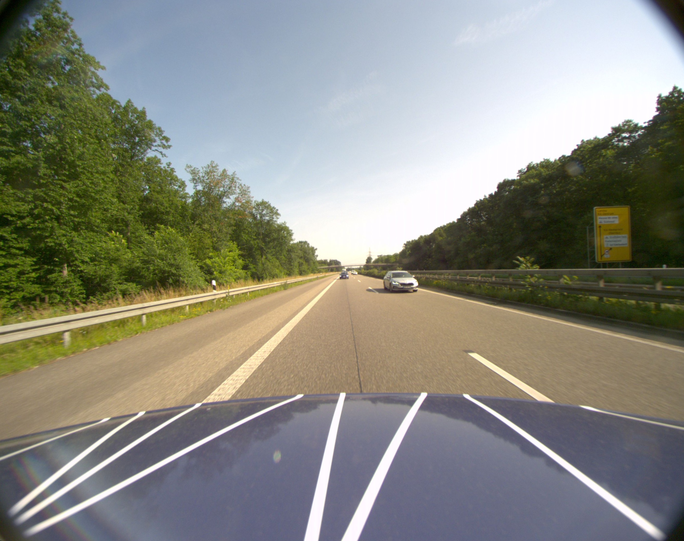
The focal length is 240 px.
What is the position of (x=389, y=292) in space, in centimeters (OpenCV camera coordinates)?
(330, 138, 1727)

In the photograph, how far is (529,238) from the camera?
53.0 meters

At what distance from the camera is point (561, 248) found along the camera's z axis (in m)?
46.3

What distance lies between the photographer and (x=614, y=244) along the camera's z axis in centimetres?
2050

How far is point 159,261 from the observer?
27.6 meters

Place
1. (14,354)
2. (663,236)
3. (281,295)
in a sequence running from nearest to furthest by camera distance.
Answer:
(14,354) < (281,295) < (663,236)

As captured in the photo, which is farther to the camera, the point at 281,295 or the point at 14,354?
the point at 281,295

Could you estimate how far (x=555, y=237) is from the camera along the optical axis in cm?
4630

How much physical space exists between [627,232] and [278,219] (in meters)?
64.7

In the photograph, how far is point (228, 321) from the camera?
28.1ft

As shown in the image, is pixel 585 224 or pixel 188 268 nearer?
pixel 188 268

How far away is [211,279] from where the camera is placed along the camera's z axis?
127 feet

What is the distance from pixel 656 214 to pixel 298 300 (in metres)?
48.1

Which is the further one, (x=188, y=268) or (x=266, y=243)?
(x=266, y=243)

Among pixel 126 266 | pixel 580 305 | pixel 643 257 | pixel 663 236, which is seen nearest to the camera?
pixel 580 305

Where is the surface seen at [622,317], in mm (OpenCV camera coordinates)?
(7069, 1111, 6090)

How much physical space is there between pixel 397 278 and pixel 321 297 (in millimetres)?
6857

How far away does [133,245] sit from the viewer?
34.7 meters

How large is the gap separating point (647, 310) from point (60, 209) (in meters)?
37.0

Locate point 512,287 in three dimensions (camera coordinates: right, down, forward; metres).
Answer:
(7.56, 0.63, 10.70)

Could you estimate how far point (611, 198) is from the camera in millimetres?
41879

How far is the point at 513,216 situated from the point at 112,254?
69.5m

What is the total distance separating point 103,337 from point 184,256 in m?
33.4
